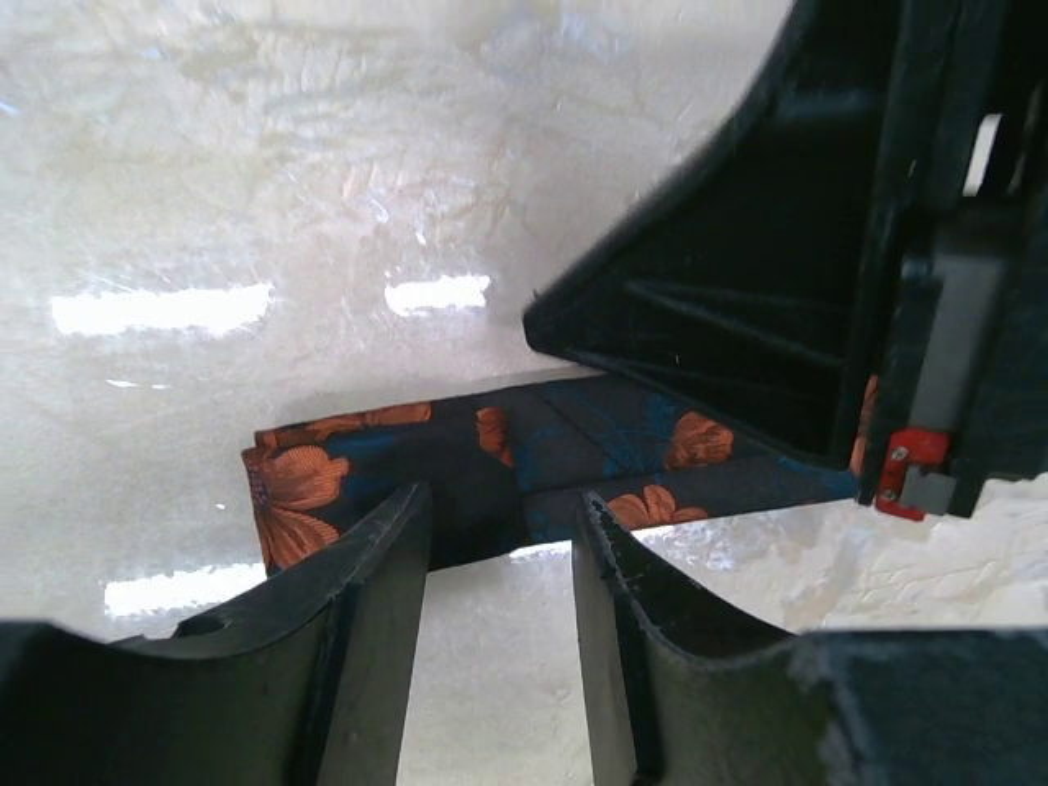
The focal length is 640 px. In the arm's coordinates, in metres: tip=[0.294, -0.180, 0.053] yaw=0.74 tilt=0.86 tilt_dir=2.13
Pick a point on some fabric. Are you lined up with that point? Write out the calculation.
Fabric: at (511, 457)
Going straight down, the gripper lands at: (486, 490)
Error right in the image ≈ 0.007 m
Error up in the image ≈ 0.008 m
Image right, in the arm's axes = (cos(yaw), sin(yaw)) = (cos(0.74), sin(0.74)) = (0.738, 0.674)
Image up, in the arm's axes = (-sin(yaw), cos(yaw)) = (-0.674, 0.738)
Move = error right × image right + error up × image up = 0.007 × (0.738, 0.674) + 0.008 × (-0.674, 0.738) = (0.000, 0.011) m
New position = tip + move = (0.294, -0.180) + (0.000, 0.011) = (0.294, -0.169) m
Length of the move = √(0.000² + 0.011²) = 0.011 m
Lined up (within 0.02 m)? 0.011 < 0.02, so yes
